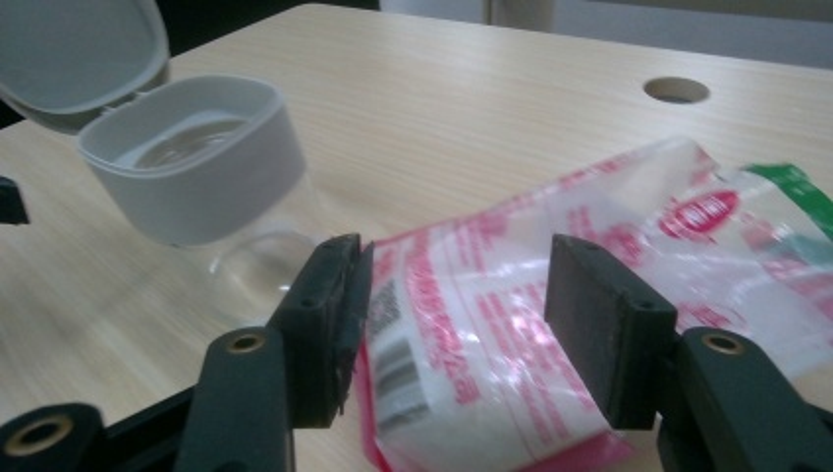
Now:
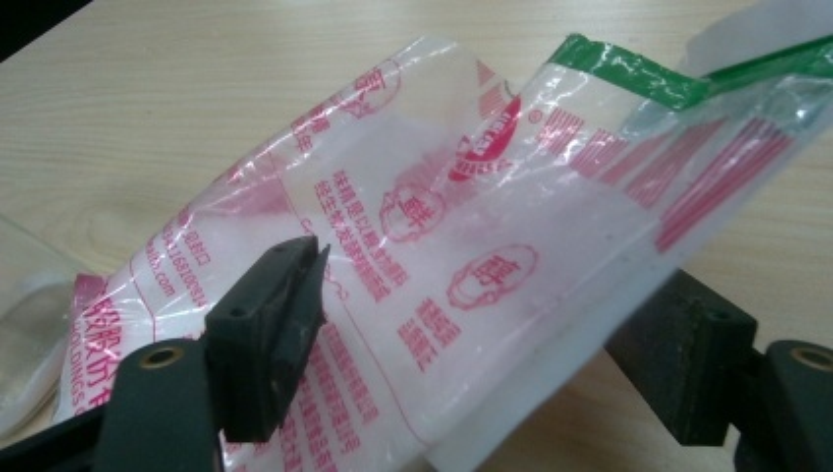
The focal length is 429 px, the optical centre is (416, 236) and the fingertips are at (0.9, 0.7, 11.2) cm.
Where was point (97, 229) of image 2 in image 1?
[319, 203]
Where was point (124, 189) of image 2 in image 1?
[331, 177]
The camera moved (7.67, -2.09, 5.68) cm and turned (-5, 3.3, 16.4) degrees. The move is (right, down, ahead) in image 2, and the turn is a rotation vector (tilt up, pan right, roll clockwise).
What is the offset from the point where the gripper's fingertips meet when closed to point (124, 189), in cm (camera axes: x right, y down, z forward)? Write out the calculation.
Same point in image 1: (331, 177)
Lens distortion: small
Without the rotation = (331, 177) rotated by (5, -3.3, -16.4) degrees = (285, 169)
Shift in x = 285 - 124 = 161 px
Pixels from centre = 285 - 416 = -131 px
Depth = (focal length × move right - pixels from centre × move ahead) / shift = (429 × 7.67 - (-131) × 5.68) / 161 = (3290.43 - (-744.08)) / 161 = 4034.51 / 161 = 25.1 cm
Right of the camera ≈ -17.3 cm
Down from the camera ≈ -2.7 cm
Offset = (right, down, depth) - fingertips = (-17.3, -2.7, 25.1) - (0.9, 0.7, 11.2) = (-18.2, -3.4, 13.9) cm
Would the fingertips close on that exact spot? no
